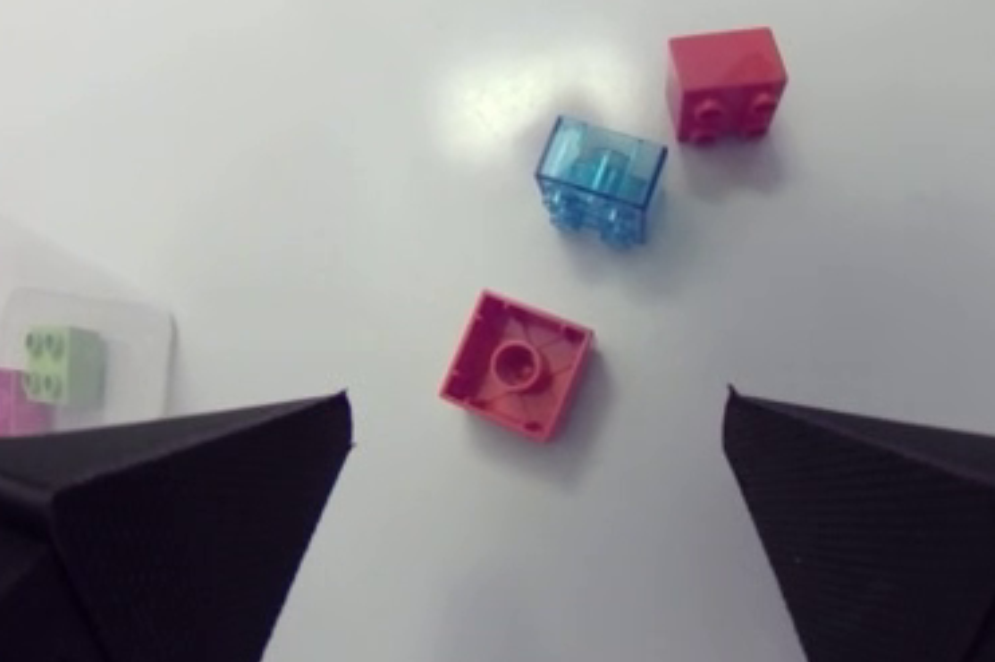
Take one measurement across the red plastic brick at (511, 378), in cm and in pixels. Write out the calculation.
Actual size ≈ 3.4 cm
Opposite edges: (494, 422), (540, 311)
Size in pixels = sqrt((540 - 494)^2 + (422 - 311)^2) = 120 px
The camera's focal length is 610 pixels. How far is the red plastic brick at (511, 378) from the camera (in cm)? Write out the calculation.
Distance from the camera = focal length * actual size / size in pixels = 610 * 3.4 / 120 = 17.3 cm
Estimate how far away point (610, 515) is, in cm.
16.2
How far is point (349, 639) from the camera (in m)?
0.161
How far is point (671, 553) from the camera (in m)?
0.156
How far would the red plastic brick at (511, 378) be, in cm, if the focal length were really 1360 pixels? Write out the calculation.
Distance from the camera = focal length * actual size / size in pixels = 1360 * 3.4 / 120 = 38.5 cm
